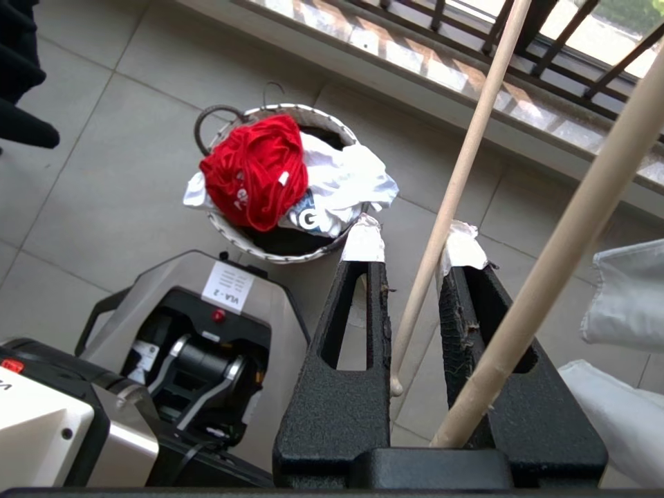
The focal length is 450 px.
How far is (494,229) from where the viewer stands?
1.312 m

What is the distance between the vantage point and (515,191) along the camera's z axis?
4.283 feet

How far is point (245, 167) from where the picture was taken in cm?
95.8

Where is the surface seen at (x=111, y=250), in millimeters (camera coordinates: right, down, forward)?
(-677, 3, 1459)

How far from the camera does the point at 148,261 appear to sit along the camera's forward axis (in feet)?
4.729

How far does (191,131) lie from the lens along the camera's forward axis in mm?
1449

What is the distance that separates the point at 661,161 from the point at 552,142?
10.30 inches

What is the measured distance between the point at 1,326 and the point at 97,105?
0.746 metres

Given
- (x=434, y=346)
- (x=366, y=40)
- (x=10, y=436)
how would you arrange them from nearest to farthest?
(x=10, y=436)
(x=366, y=40)
(x=434, y=346)

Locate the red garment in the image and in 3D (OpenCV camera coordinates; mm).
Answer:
[256,169], at (-156, -165, 963)

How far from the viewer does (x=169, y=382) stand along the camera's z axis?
3.840 ft

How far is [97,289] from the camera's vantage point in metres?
1.457

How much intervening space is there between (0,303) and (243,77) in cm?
102.9

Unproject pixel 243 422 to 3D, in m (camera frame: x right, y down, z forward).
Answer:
(-0.226, 0.445, 1.185)

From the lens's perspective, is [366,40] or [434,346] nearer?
[366,40]

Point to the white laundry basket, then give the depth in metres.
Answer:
(261,245), 1.096 metres

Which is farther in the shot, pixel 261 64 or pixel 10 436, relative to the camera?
pixel 261 64

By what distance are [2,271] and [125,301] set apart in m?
0.613

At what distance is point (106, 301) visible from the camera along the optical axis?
1.198 m

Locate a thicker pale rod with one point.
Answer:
(591, 187)
